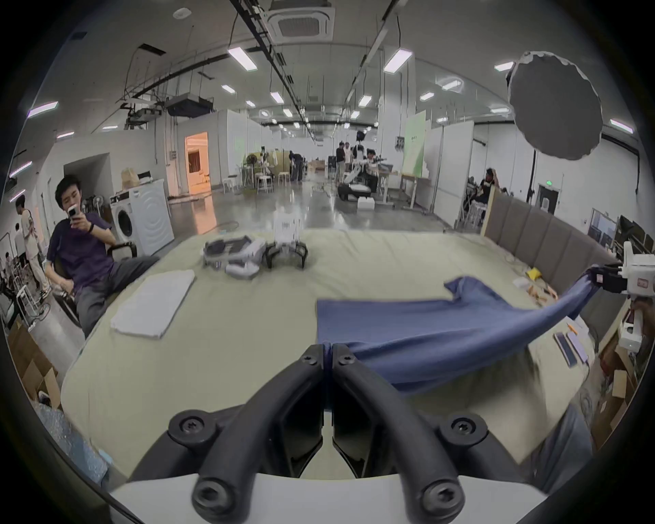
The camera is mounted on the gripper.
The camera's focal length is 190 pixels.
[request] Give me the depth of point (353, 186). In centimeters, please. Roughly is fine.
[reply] 378 centimeters
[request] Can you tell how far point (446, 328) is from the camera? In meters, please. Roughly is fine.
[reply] 0.44 meters
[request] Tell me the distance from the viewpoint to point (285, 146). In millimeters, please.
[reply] 5829 millimeters
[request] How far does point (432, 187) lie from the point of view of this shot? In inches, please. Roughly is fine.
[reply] 127 inches
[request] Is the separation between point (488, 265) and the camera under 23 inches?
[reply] No
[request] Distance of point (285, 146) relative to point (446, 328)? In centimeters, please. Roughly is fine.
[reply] 706 centimeters
